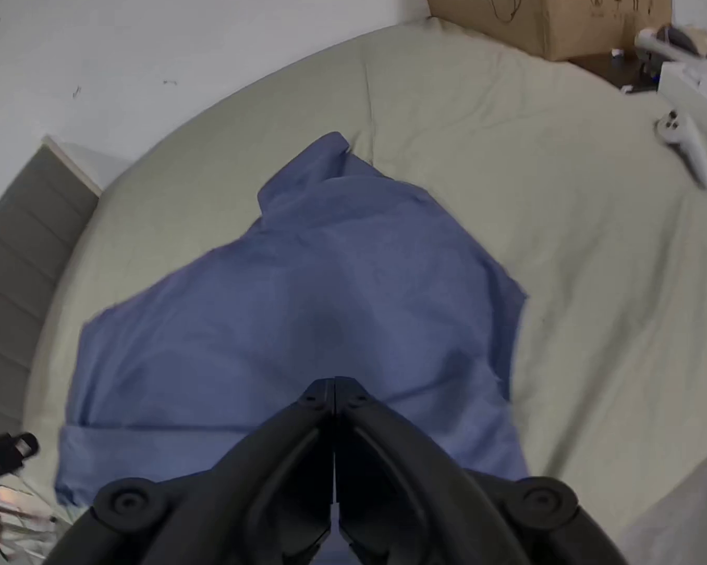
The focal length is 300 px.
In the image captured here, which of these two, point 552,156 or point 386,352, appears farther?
point 552,156

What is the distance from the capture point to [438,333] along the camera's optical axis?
22.6 cm

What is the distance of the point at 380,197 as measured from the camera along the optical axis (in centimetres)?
30.1

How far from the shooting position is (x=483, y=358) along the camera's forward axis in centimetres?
20.6

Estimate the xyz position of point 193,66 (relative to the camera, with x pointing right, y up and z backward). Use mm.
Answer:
(-518, 703, -698)

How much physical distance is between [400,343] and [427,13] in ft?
3.530

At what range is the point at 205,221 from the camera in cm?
42.6

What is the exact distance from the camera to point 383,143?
37.3cm

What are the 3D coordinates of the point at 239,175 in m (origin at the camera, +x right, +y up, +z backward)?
(-0.195, 0.183, -0.461)

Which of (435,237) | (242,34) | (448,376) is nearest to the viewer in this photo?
(448,376)

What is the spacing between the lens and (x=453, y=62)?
0.454 meters

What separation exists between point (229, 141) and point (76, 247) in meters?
0.719

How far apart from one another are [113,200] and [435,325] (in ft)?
3.381

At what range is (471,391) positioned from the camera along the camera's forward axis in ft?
0.632

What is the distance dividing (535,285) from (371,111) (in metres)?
0.371

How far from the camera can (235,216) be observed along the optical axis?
1.317ft

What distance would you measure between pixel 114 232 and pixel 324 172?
61.7 cm

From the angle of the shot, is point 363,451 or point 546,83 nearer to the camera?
point 363,451

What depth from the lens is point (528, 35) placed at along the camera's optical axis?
0.391m

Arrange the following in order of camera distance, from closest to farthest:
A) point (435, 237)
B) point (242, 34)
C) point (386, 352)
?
point (386, 352)
point (435, 237)
point (242, 34)

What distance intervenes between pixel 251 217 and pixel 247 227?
1.8 cm

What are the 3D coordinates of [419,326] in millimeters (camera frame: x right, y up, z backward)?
(53, -36, -232)

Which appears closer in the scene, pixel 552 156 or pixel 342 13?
pixel 552 156
